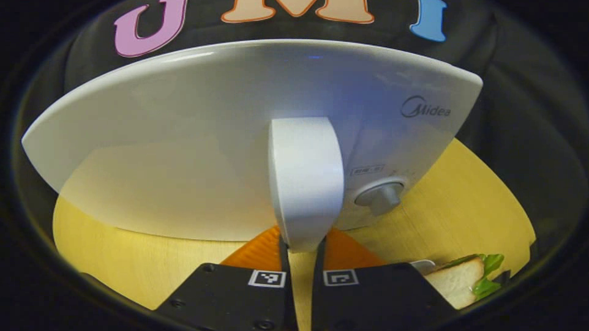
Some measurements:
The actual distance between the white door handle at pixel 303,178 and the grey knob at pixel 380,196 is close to 3.4 inches.
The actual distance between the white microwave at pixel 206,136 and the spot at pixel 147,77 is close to 1.5 inches.
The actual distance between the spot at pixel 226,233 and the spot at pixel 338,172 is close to 6.4 inches.
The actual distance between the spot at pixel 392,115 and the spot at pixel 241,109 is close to 2.5 inches.
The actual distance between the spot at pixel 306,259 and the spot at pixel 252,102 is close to 8.3 inches.
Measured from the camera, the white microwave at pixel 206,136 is 3.0 inches away.
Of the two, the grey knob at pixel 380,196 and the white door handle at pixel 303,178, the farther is the grey knob.
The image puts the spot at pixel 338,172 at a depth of 2.6 inches.
